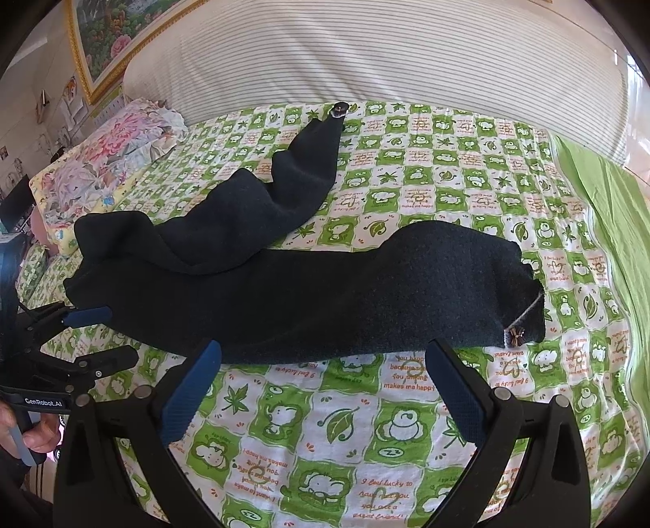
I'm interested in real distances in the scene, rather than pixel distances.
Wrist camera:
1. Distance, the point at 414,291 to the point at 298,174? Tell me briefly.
Around 23.2 cm.
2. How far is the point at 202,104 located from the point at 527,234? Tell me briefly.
Roughly 71.1 cm in a straight line.
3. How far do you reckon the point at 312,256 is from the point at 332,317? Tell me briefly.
~9.2 cm
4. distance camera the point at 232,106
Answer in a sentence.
It's 47.9 cm away.
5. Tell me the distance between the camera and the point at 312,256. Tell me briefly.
Around 24.4 cm.
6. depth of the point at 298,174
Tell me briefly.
Roughly 31.6 cm.
